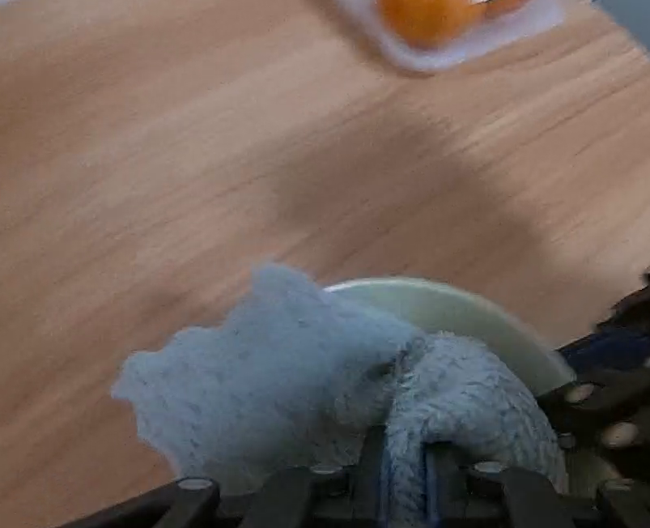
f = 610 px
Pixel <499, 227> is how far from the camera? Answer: Roughly 10.6 inches.
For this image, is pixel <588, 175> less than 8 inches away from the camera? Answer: No.
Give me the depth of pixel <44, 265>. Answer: Roughly 8.9 inches.
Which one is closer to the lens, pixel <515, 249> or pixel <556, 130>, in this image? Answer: Pixel <515, 249>.
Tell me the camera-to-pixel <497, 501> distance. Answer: Roughly 3.6 inches.
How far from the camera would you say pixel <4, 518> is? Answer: Roughly 7.0 inches.
